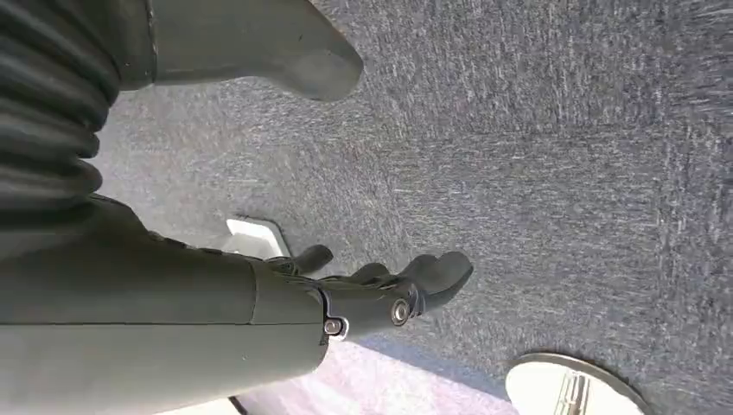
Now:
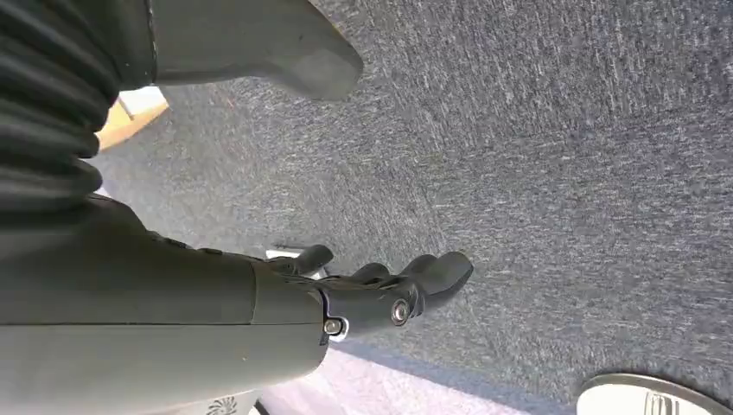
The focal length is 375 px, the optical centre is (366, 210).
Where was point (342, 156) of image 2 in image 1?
[309, 133]
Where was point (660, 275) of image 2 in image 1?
[586, 269]
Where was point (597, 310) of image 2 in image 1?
[531, 297]
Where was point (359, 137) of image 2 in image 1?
[326, 116]
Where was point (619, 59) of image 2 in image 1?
[569, 72]
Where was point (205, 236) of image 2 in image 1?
[164, 199]
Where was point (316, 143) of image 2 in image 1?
[284, 118]
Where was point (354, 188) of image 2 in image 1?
[318, 165]
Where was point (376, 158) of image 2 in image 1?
[341, 139]
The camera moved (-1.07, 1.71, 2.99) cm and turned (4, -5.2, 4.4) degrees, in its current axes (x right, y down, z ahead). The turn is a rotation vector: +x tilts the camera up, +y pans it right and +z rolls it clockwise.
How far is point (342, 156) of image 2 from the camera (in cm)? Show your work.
Match in image 1: (309, 133)
Lens distortion: small
Corrected for the turn = (309, 133) rotated by (-4, 5.2, -4.4) degrees = (339, 164)
Parallax in y = 164 - 156 = 8 px, too small to triangulate
Depth by eye ≈ 97.6 cm
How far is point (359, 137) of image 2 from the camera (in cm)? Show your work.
Match in image 1: (326, 116)
Lens distortion: small
Corrected for the turn = (326, 116) rotated by (-4, 5.2, -4.4) degrees = (355, 146)
Parallax in y = 146 - 137 = 9 px, too small to triangulate
Depth by eye ≈ 90.0 cm
